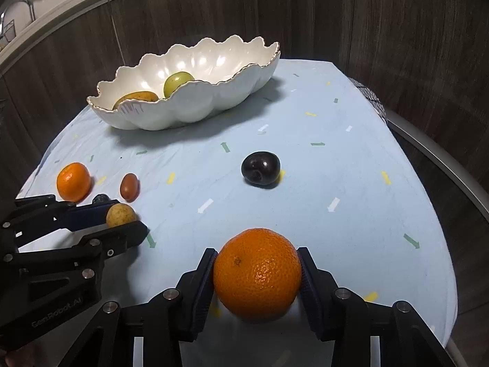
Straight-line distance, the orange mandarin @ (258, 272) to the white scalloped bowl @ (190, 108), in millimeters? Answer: Around 167 millimeters.
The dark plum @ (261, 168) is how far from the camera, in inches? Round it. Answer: It's about 6 inches away.
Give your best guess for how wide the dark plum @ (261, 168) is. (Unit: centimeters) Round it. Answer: Approximately 3 centimeters.
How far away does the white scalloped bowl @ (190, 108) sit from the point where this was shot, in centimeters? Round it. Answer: 19 centimeters, roughly.
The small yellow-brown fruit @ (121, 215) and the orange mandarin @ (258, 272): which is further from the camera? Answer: The more distant is the small yellow-brown fruit.
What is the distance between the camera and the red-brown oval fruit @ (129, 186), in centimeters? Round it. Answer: About 16 centimeters from the camera.
